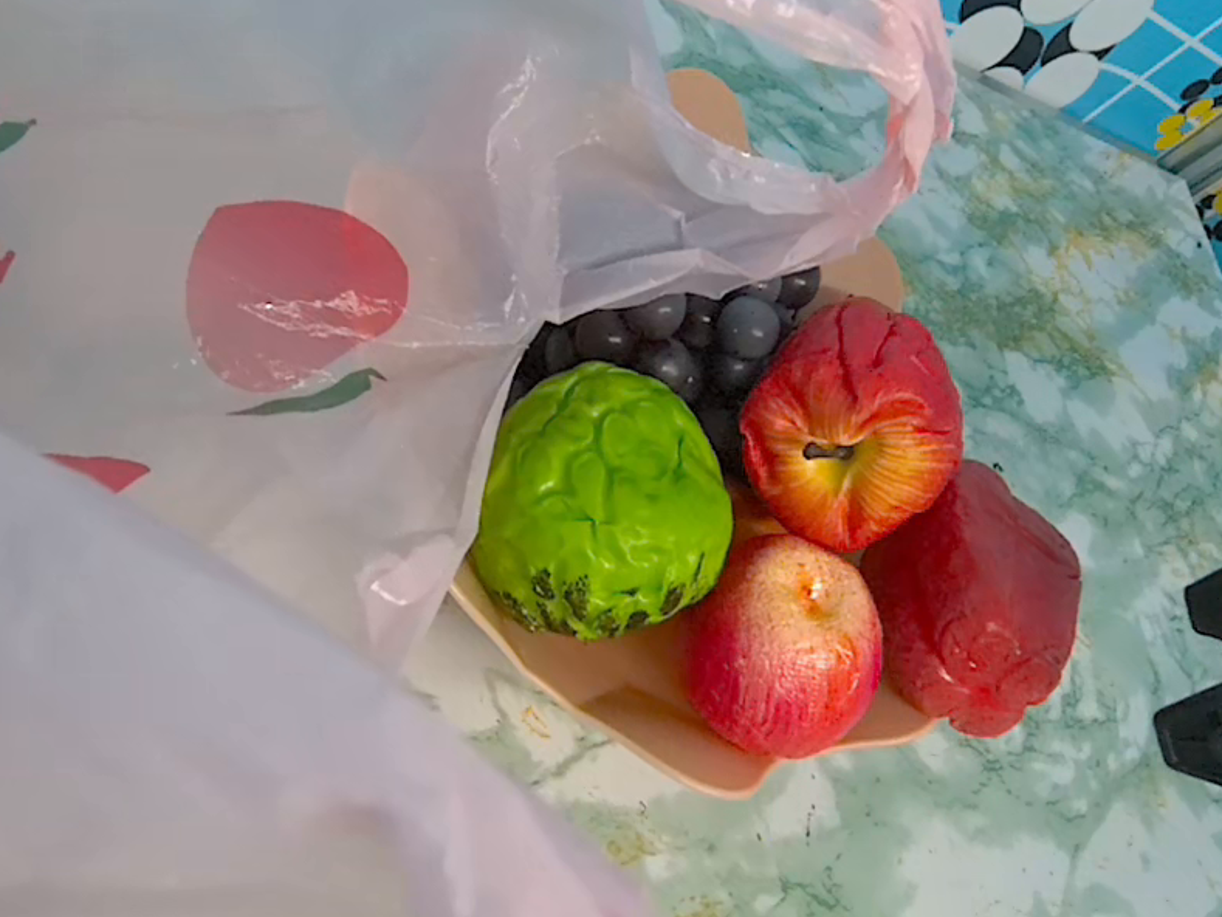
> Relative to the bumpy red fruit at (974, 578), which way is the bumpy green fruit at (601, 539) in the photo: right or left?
left
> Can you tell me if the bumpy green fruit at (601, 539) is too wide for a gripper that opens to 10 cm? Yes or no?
No
